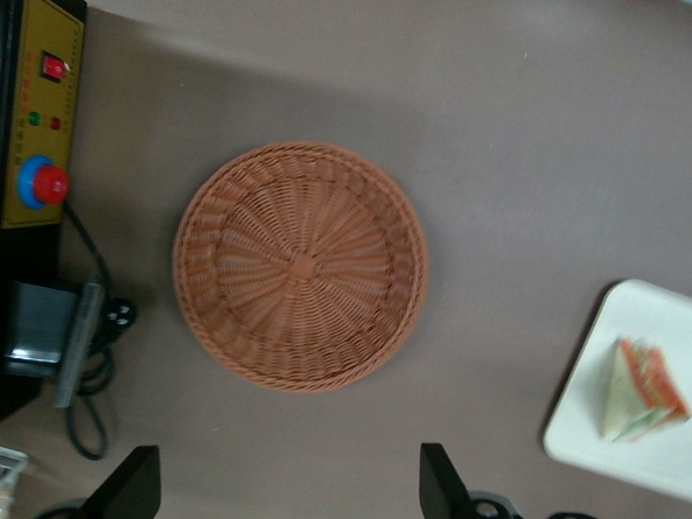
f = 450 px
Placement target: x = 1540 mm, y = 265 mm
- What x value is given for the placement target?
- The x value given for the placement target is 1540 mm.
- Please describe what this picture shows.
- The picture shows a round wicker basket on a grey surface, with a sandwich on a white plate to the right, a yellow control panel with a red button and a black cable to the left, and black gripper parts along the bottom edge.
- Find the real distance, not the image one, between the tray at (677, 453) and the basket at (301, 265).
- 58.8 centimeters
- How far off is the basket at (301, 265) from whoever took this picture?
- 55.6 centimeters
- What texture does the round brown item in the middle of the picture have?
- It has a woven wicker texture that radiates outward from its centre.
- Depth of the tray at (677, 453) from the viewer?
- 62.0 centimeters
